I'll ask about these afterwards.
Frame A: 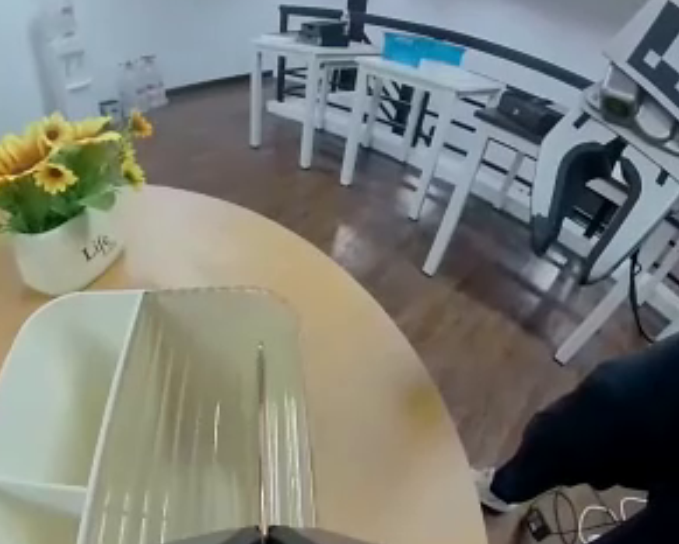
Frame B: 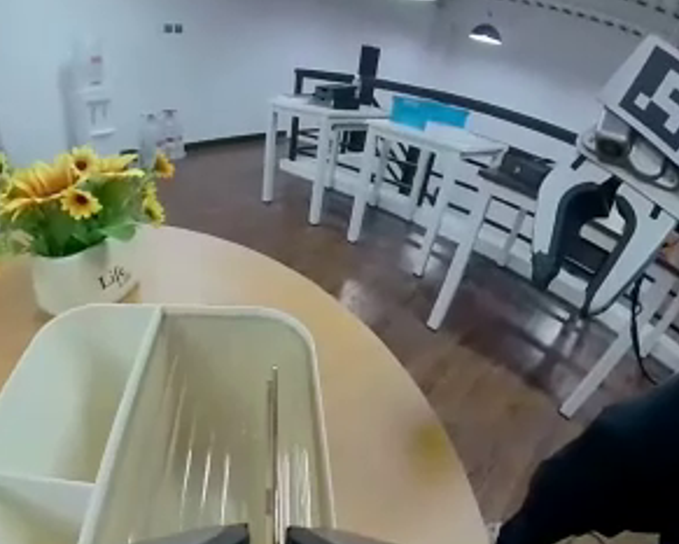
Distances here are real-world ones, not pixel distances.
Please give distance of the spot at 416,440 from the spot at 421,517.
8.1 centimeters

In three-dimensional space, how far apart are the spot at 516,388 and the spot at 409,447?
137.2 centimeters

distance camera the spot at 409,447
30.3 centimeters

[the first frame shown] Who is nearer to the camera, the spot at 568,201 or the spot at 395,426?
the spot at 568,201

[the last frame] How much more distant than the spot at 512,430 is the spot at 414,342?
32.2 centimeters

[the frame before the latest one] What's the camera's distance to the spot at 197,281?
38.7 centimeters

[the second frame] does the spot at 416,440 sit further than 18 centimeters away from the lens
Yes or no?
yes

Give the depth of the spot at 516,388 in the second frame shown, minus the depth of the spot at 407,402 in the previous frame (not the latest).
110.8 centimeters

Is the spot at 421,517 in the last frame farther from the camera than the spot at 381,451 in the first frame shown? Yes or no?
no

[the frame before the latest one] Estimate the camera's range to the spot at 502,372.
133.0 centimeters

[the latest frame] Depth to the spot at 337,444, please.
29.0 centimeters

